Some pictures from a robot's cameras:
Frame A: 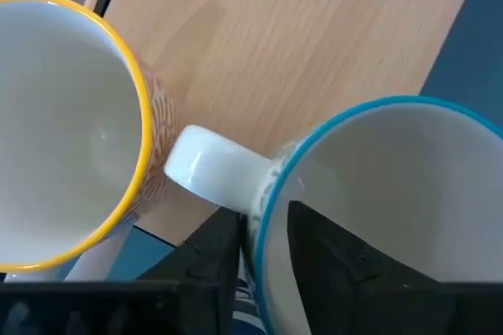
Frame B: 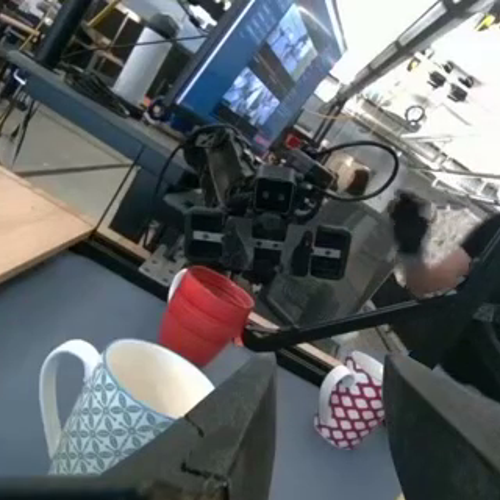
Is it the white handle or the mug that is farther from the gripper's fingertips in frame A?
mug
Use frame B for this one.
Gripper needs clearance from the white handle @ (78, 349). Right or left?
right
